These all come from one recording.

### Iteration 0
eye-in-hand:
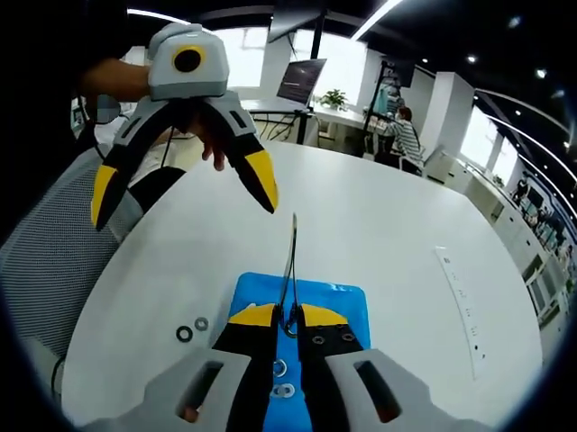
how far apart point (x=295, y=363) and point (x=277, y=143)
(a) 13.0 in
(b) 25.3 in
b
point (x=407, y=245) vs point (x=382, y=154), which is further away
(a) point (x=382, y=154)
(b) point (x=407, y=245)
a
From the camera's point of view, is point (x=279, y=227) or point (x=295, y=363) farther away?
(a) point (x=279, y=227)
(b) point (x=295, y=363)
a

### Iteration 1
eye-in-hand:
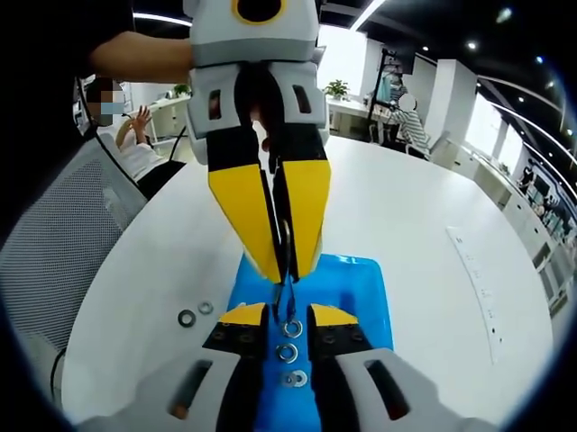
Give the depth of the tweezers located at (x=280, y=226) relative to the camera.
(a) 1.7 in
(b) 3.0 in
b
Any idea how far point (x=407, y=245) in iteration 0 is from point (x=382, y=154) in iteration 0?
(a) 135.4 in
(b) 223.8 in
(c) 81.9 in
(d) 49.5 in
c
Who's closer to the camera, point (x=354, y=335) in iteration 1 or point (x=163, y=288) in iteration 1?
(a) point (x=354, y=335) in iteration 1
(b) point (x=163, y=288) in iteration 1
a
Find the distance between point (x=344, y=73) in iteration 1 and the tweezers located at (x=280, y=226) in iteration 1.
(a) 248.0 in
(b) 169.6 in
b
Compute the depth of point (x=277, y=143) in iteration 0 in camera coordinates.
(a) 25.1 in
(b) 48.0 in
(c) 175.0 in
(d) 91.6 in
a
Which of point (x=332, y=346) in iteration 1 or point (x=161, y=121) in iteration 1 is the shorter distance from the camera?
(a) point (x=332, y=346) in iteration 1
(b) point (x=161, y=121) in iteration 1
a
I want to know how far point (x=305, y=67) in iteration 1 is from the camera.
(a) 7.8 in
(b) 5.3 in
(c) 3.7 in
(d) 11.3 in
c
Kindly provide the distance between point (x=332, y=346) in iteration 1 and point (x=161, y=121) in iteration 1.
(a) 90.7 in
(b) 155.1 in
b
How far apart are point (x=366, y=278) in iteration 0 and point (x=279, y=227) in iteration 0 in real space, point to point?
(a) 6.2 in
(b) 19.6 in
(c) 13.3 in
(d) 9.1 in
a
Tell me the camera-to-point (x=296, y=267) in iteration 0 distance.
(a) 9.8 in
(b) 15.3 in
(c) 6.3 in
a
